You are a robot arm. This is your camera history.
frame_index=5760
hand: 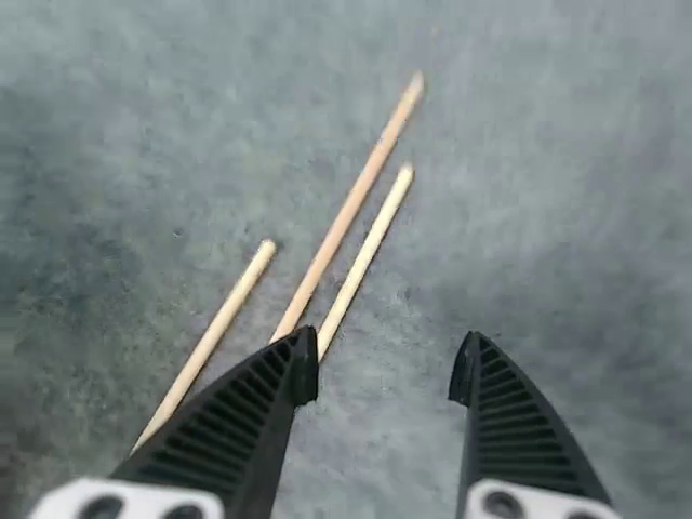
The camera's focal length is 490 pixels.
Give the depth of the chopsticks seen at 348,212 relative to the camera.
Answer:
21.0 cm
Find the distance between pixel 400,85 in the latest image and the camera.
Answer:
22.3 cm
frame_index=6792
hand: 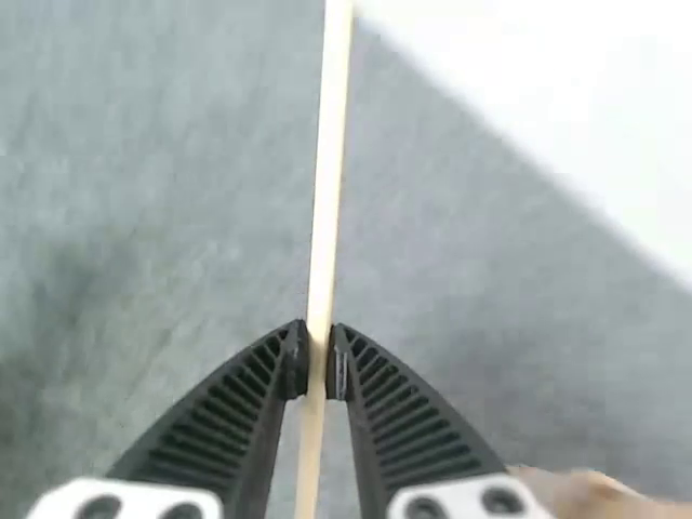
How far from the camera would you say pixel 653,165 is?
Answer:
34.8 cm
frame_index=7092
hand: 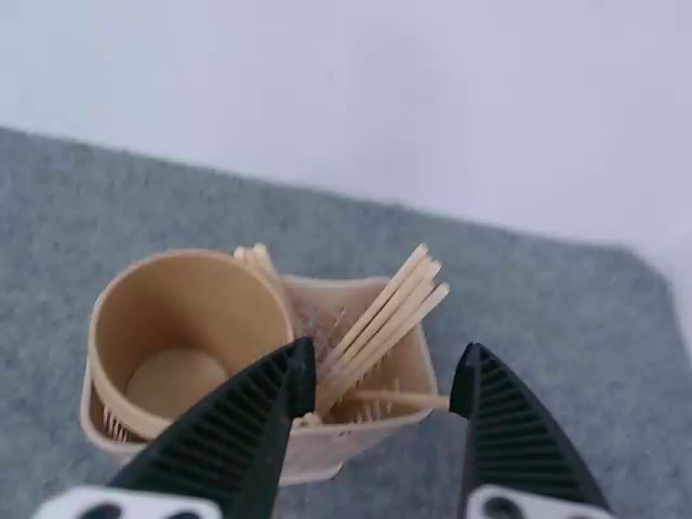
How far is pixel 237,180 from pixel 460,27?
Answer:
24.0 cm
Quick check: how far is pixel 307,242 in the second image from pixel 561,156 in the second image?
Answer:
21.8 cm
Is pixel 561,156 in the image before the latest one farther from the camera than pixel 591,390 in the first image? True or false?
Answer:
true
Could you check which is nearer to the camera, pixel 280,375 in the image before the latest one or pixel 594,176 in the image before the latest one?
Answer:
pixel 280,375 in the image before the latest one
